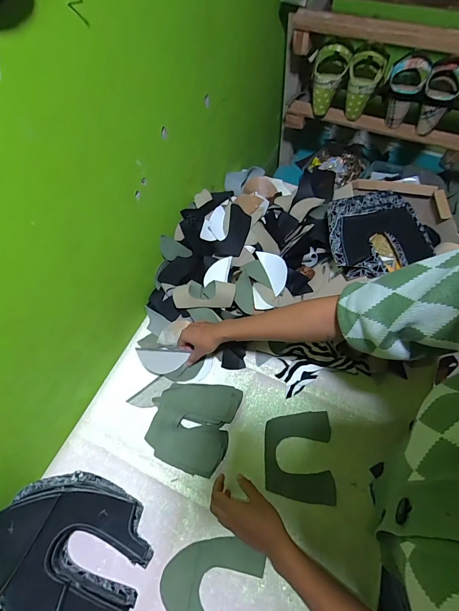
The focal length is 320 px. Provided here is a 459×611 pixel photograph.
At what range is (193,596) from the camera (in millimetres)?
523

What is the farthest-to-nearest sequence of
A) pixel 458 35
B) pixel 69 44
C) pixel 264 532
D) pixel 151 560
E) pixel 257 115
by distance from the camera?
1. pixel 257 115
2. pixel 458 35
3. pixel 151 560
4. pixel 264 532
5. pixel 69 44

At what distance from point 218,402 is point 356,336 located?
1.096ft

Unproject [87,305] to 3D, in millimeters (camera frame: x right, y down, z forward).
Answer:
(-252, 0, 572)

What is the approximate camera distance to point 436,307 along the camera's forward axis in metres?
0.296

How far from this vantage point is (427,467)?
0.889 feet

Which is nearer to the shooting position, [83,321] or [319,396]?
[83,321]

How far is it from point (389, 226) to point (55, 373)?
0.697 m

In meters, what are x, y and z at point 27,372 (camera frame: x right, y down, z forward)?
(-0.313, 0.104, 0.502)

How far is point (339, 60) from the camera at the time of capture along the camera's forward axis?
0.881m

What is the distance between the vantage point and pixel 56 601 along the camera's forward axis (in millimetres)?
489

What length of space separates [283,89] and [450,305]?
997 millimetres

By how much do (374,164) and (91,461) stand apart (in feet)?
3.644

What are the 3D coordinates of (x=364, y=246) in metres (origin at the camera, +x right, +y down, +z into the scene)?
(0.276, -0.120, 0.661)

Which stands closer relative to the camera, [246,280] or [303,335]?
[303,335]

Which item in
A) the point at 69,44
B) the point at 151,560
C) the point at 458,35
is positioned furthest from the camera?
the point at 458,35

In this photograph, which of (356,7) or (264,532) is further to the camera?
(356,7)

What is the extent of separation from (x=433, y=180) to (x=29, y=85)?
3.507ft

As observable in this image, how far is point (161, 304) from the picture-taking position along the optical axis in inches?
28.19

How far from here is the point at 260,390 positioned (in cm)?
65.9

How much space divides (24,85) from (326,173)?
63.9 cm

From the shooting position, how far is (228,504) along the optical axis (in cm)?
49.8

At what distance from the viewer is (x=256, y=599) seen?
516 millimetres
